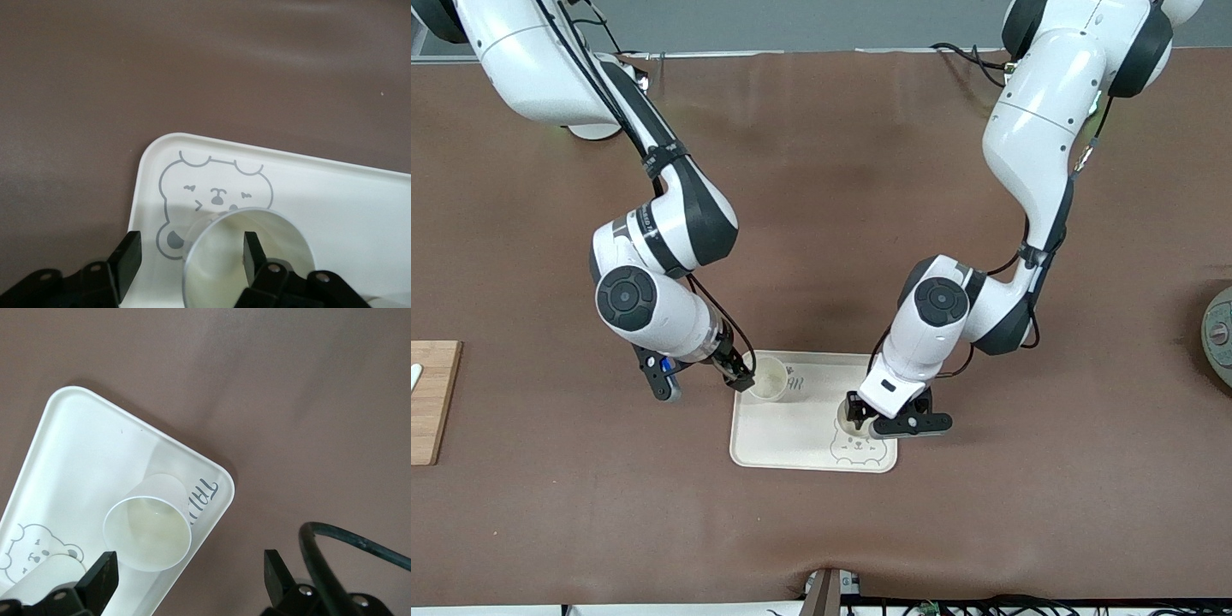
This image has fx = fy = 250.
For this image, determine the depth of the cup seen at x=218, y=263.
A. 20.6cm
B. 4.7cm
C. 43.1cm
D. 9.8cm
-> A. 20.6cm
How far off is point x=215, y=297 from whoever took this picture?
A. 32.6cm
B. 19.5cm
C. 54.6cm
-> B. 19.5cm
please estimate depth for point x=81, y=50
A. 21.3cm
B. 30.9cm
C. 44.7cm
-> A. 21.3cm
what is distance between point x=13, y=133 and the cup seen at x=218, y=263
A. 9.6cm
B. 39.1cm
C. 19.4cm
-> C. 19.4cm
